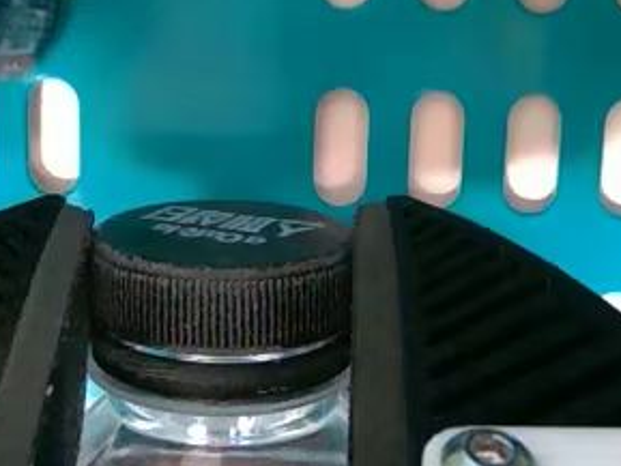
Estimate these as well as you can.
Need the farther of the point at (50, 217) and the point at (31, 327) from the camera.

the point at (50, 217)

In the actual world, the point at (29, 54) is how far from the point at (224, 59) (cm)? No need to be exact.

4 cm

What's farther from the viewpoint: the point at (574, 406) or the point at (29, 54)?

the point at (29, 54)

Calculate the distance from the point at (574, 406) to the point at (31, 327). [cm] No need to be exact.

6 cm

